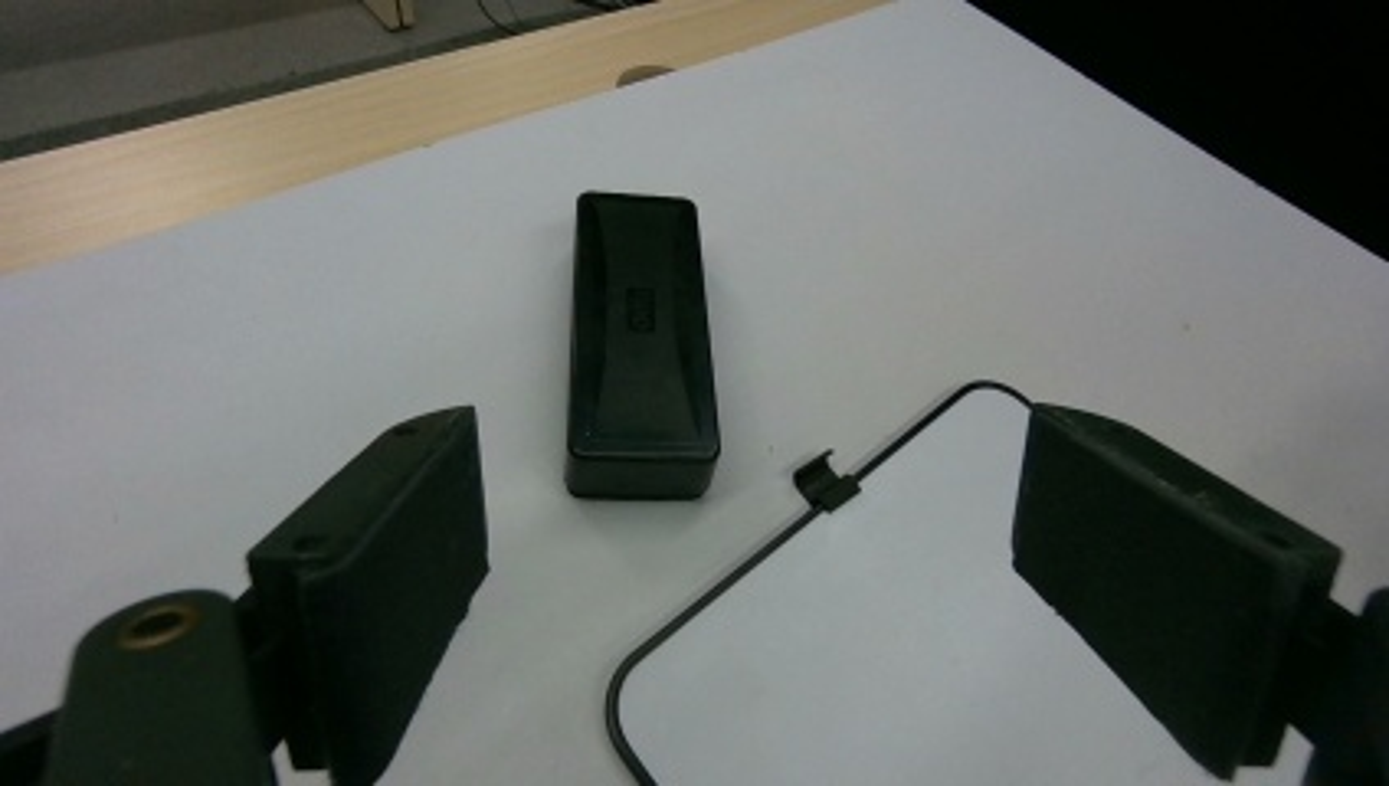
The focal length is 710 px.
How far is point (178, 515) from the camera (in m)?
0.216
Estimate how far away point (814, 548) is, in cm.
23.9
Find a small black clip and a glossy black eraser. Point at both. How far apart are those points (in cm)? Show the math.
Small black clip: at (827, 489), depth ≈ 25.2 cm
Glossy black eraser: at (643, 414), depth ≈ 23.1 cm
Difference in the image plane ≈ 6.9 cm
Depth difference = 25.2 − 23.1 = 2.1 cm
Straight-line distance = √(difference in the image plane² + depth difference²) = √(6.9² + 2.1²) = 7.2 cm
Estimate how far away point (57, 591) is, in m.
0.199
